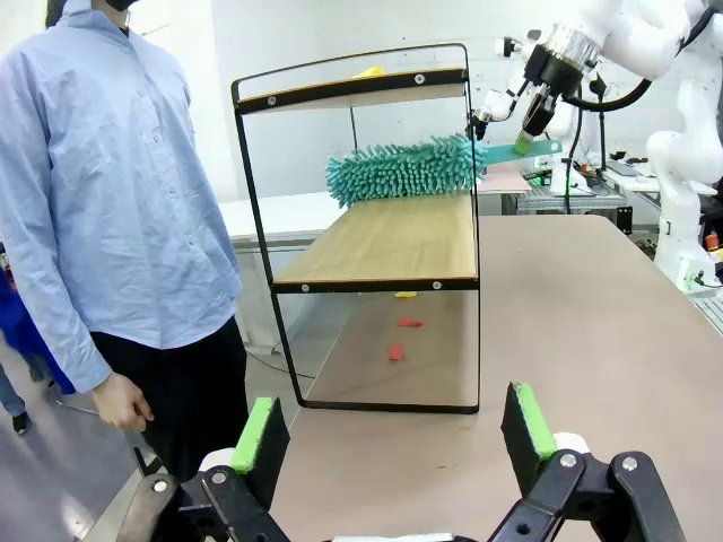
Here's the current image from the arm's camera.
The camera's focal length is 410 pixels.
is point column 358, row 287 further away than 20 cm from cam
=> yep
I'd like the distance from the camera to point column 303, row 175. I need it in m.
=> approx. 2.71 m
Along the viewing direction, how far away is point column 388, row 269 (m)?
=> approx. 0.39 m
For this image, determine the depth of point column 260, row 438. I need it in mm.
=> approx. 115 mm
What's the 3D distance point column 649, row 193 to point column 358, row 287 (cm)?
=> approx. 192 cm
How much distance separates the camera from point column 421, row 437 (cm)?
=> approx. 40 cm
